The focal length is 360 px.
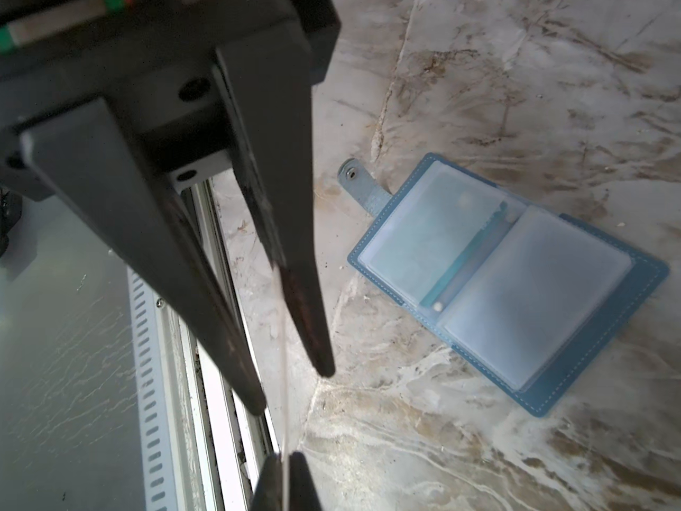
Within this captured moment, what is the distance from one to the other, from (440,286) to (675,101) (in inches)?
6.65

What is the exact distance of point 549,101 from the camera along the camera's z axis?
280 millimetres

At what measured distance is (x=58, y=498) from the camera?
1.086 ft

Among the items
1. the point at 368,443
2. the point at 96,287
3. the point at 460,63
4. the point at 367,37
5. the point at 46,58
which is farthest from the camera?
the point at 96,287

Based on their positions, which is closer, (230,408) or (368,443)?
(368,443)

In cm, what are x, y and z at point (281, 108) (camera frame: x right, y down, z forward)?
(-1.4, -3.1, 8.0)

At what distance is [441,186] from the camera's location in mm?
281

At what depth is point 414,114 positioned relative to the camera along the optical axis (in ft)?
1.048

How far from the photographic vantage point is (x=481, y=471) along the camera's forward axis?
0.220 metres

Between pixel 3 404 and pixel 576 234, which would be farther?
pixel 3 404

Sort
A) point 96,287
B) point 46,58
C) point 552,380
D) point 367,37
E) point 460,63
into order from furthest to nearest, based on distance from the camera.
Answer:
point 96,287
point 367,37
point 460,63
point 552,380
point 46,58

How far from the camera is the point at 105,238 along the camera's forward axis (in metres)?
0.070

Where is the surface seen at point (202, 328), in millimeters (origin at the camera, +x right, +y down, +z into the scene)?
(-34, 17, 81)

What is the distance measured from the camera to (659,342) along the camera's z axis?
21.4 cm

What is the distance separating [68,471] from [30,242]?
37.9 cm

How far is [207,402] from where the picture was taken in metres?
0.302

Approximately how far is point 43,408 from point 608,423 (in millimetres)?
547

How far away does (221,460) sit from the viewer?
0.918ft

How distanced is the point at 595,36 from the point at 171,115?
0.311 meters

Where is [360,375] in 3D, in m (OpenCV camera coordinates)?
(0.013, 0.083, 0.263)

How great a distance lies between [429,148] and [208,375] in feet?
0.874

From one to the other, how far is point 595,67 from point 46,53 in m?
0.321

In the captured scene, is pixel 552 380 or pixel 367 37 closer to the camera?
pixel 552 380
